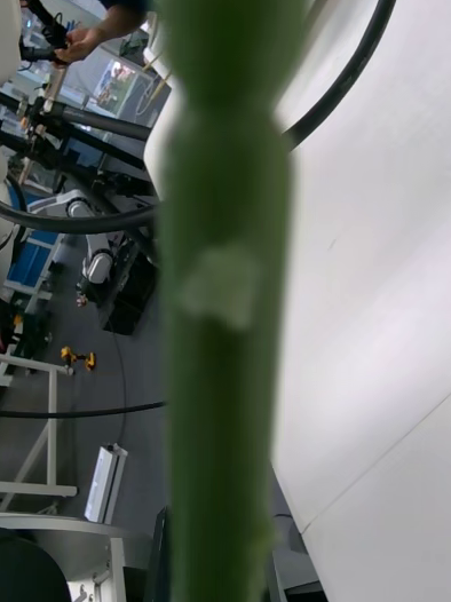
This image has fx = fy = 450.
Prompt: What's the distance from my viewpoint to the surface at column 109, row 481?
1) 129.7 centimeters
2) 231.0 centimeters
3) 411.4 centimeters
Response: 2) 231.0 centimeters

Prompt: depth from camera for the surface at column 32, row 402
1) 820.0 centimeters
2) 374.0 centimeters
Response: 2) 374.0 centimeters

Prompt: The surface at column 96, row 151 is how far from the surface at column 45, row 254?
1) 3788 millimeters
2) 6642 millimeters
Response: 1) 3788 millimeters

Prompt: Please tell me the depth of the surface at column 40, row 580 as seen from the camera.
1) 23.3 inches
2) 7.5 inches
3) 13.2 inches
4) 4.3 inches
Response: 3) 13.2 inches

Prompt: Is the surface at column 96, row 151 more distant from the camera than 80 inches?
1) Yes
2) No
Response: 2) No

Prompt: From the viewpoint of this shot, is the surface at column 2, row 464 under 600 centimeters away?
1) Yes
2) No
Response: 1) Yes

